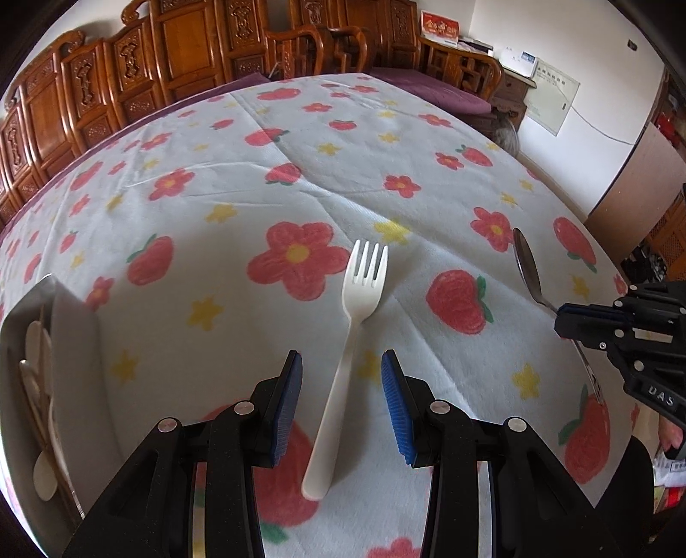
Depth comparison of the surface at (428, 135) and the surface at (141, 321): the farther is the surface at (428, 135).
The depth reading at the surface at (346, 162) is 24.3 cm.
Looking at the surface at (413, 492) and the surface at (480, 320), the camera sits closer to the surface at (413, 492).
